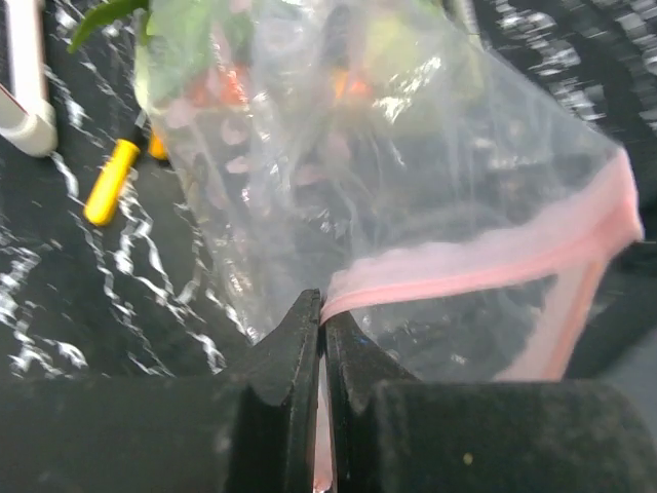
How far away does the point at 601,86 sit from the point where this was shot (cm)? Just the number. 50.7
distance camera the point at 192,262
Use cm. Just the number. 40.9
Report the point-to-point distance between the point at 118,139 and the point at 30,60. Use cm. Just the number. 10.8
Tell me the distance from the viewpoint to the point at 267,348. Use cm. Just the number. 9.2
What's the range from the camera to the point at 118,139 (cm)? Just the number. 43.2
